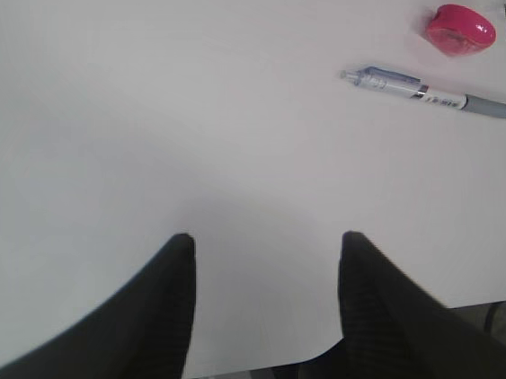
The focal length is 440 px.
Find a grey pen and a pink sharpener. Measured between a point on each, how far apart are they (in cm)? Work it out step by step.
Grey pen: pixel (374, 78), depth ≈ 30.5 cm
Pink sharpener: pixel (458, 30), depth ≈ 29.4 cm
Offset across the image ≈ 6.0 cm
Depth offset = 30.5 - 29.4 = 1.1 cm
Total distance = √(offset across the image² + depth offset²) = √(6.0² + 1.1²) = 6.1 cm
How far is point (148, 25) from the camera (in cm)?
28.1
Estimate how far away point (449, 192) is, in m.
0.335
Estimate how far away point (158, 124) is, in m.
0.287
